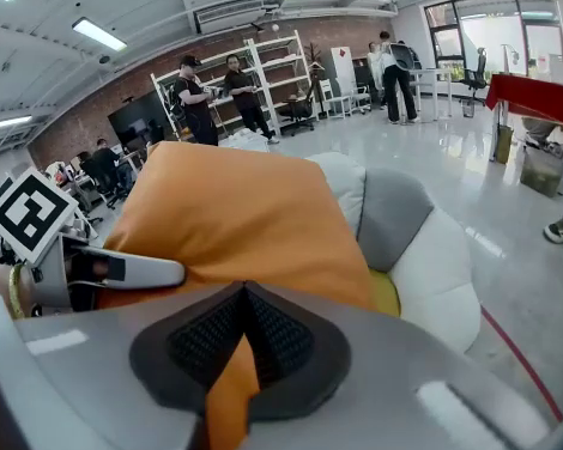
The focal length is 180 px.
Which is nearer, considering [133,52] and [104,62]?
[104,62]

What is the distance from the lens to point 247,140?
1731 millimetres

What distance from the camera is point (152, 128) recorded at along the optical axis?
2191mm

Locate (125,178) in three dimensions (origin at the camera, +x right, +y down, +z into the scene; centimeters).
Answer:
(-303.5, -81.1, 267.1)

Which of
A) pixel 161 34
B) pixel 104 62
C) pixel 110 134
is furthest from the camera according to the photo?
pixel 110 134

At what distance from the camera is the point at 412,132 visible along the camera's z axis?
199.9 centimetres

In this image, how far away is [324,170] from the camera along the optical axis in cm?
58.3

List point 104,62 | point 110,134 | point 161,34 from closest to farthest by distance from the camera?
point 104,62, point 161,34, point 110,134

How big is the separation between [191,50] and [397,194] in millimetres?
4487

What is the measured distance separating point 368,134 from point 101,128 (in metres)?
5.372

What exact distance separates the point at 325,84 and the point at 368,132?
5.493 ft

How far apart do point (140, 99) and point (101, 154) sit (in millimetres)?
1303

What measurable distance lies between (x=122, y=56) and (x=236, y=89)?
3.014 m

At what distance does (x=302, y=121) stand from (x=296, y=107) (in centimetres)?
53.7

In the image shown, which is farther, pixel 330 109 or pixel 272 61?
pixel 330 109

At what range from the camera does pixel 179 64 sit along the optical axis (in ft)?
8.066

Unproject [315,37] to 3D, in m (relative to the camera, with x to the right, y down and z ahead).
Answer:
(0.996, -4.200, 2.880)

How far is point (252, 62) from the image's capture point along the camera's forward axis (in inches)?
107.85

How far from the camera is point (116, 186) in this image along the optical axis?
2.431 meters

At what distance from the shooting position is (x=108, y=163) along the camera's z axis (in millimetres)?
2237

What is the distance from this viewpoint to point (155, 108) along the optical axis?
2.450 metres

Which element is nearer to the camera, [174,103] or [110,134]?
[174,103]

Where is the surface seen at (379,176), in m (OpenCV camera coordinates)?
(0.321, -0.147, 0.555)
